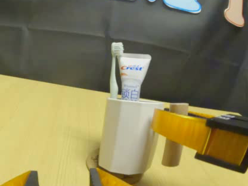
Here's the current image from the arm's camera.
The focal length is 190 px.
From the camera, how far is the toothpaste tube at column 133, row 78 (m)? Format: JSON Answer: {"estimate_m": 0.267}
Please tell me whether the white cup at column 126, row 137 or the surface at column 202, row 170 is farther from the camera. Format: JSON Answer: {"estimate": "surface at column 202, row 170"}
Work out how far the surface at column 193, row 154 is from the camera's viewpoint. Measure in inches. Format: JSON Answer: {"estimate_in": 16.6}
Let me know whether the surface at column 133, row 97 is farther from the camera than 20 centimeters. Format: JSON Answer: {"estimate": true}
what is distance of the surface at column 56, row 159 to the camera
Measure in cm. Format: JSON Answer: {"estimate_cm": 29.1}
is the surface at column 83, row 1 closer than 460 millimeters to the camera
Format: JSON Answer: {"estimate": false}
